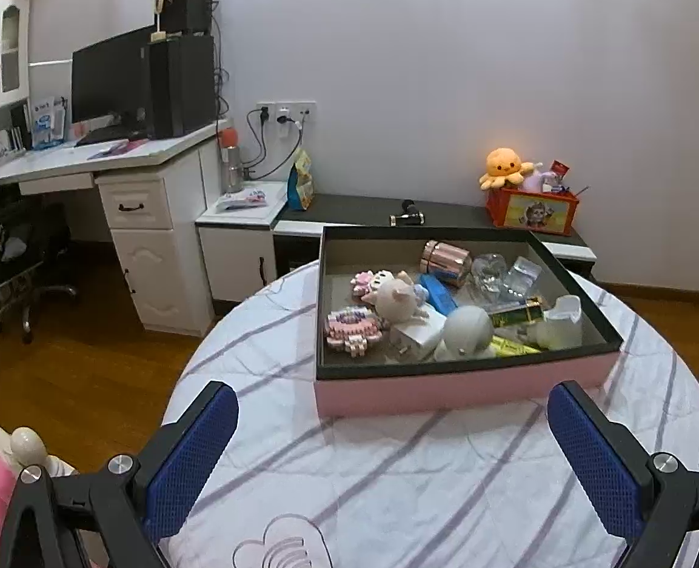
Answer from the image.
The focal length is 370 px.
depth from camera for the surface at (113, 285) Around 1.67 m
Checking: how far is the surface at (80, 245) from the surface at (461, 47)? Around 2.33 m
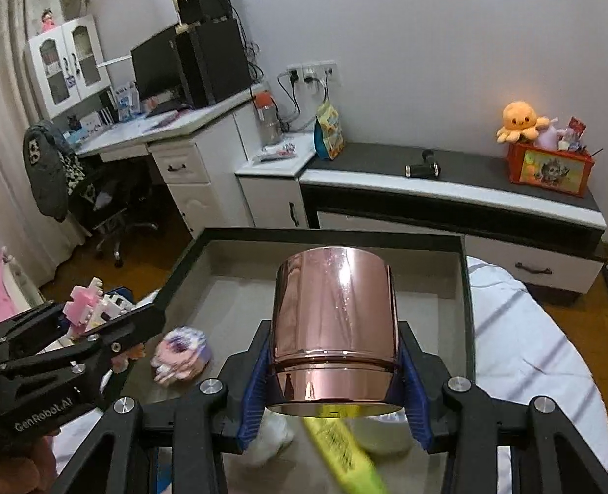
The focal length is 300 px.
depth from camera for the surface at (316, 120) Around 1.13 m
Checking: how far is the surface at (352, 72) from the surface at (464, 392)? Around 1.32 m
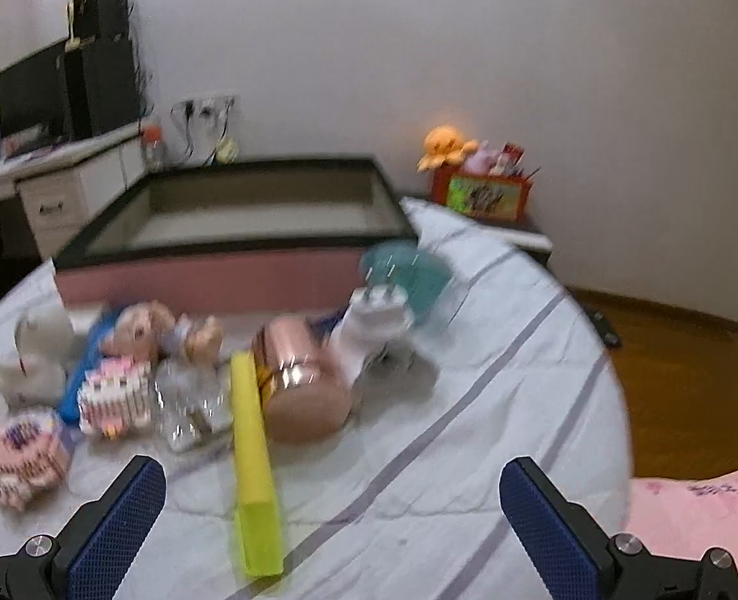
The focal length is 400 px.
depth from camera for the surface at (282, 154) Around 1.45 m
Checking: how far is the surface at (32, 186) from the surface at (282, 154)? Around 0.94 m
